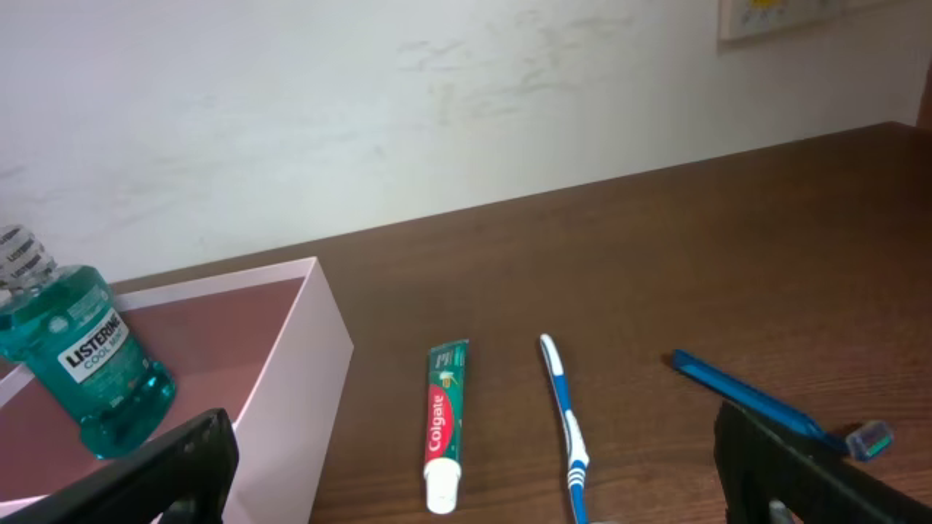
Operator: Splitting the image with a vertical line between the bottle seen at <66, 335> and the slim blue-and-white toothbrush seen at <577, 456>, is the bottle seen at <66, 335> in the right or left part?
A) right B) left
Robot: B
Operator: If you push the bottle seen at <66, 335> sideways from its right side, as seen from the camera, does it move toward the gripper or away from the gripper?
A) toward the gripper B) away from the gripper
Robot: B
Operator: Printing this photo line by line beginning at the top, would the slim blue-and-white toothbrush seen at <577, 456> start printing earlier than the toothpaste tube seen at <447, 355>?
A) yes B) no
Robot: B
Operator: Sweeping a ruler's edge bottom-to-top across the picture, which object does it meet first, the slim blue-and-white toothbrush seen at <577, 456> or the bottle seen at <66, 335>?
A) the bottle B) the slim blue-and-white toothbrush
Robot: B
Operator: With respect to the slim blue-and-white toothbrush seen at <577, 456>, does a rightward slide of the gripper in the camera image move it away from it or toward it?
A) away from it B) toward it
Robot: B
